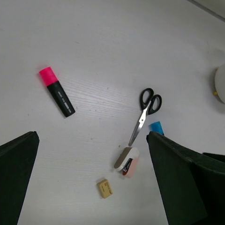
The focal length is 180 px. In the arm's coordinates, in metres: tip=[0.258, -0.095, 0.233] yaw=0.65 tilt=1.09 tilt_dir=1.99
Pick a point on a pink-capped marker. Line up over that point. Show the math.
Pink-capped marker: at (57, 91)
Where the gripper would land: (50, 139)
Error right in the picture ~ 0.009 m
Error up in the picture ~ 0.094 m
Picture right, in the arm's axes = (cos(yaw), sin(yaw)) = (cos(0.65), sin(0.65)) = (0.796, 0.605)
Picture up, in the arm's axes = (-sin(yaw), cos(yaw)) = (-0.605, 0.796)
Move = error right * picture right + error up * picture up = 0.009 * (0.796, 0.605) + 0.094 * (-0.605, 0.796) = (-0.050, 0.080) m
Target = tip + move = (0.258, -0.095) + (-0.050, 0.080) = (0.208, -0.015) m
Distance to move = sqrt((-0.050)**2 + 0.080**2) = 0.094 m
Lined up before moving (within 0.02 m)? 0.094 >= 0.02, so no
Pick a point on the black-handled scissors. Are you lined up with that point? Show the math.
Black-handled scissors: at (146, 112)
Where the gripper would land: (50, 139)
Error right in the picture ~ 0.230 m
Error up in the picture ~ 0.068 m
Picture right, in the arm's axes = (cos(yaw), sin(yaw)) = (cos(0.65), sin(0.65)) = (0.796, 0.605)
Picture up, in the arm's axes = (-sin(yaw), cos(yaw)) = (-0.605, 0.796)
Move = error right * picture right + error up * picture up = 0.230 * (0.796, 0.605) + 0.068 * (-0.605, 0.796) = (0.142, 0.193) m
Target = tip + move = (0.258, -0.095) + (0.142, 0.193) = (0.400, 0.098) m
Distance to move = sqrt(0.142**2 + 0.193**2) = 0.240 m
Lined up (within 0.02 m)? 0.240 >= 0.02, so no
